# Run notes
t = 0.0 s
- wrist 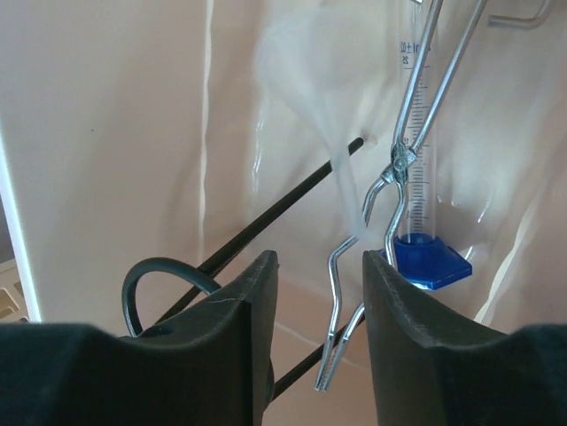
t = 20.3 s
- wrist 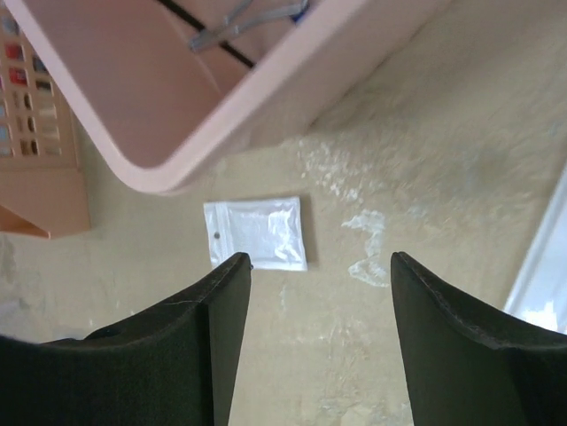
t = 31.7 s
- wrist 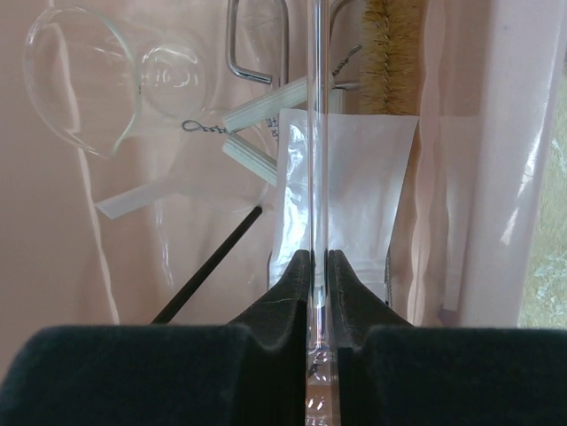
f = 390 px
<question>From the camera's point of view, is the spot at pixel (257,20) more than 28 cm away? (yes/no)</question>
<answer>no</answer>
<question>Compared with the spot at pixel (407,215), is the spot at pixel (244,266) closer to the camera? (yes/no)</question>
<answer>no</answer>
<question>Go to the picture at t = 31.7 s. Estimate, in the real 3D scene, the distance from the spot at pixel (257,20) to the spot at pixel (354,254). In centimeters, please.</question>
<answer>12.9 cm</answer>
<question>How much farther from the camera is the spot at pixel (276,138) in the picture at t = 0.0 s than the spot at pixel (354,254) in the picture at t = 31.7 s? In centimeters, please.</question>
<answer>7.6 cm</answer>
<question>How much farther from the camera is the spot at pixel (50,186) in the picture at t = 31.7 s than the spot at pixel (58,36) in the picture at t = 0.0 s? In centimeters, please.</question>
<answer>5.3 cm</answer>
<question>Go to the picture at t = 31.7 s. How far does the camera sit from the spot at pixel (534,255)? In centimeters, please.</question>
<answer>19.7 cm</answer>
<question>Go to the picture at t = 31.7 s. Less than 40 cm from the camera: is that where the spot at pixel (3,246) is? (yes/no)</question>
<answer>yes</answer>
